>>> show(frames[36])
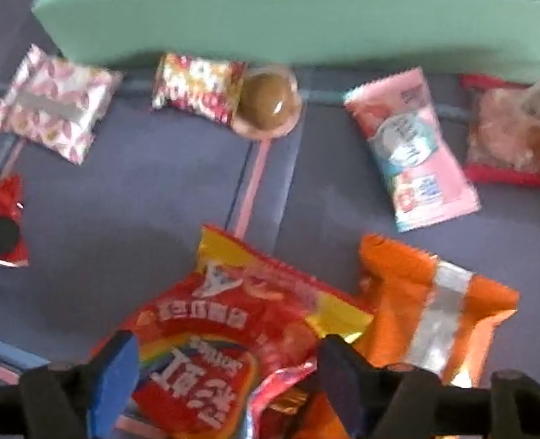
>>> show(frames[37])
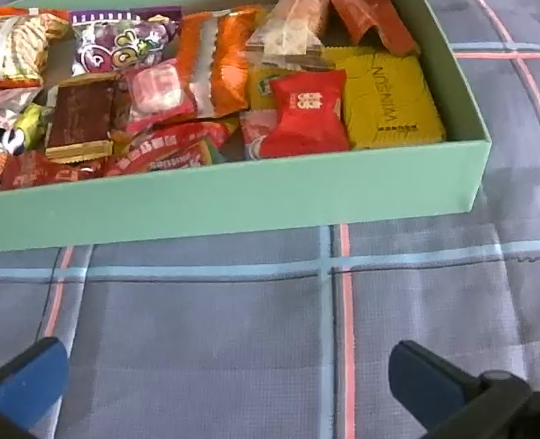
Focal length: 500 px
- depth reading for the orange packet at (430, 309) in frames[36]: 177 mm
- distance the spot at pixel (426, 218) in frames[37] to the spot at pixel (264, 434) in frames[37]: 144 mm
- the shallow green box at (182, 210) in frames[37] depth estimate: 262 mm
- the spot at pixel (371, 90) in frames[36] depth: 234 mm
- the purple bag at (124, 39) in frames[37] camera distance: 348 mm
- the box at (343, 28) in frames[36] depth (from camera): 228 mm
